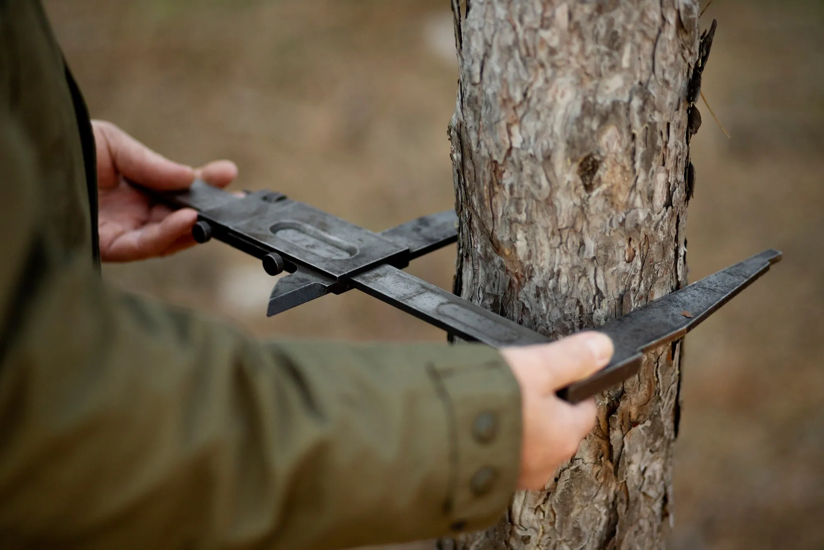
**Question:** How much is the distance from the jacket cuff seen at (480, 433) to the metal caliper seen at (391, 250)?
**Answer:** 9 in

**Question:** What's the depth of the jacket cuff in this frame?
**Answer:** 23 in

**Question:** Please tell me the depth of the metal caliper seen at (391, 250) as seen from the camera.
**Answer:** 31 in

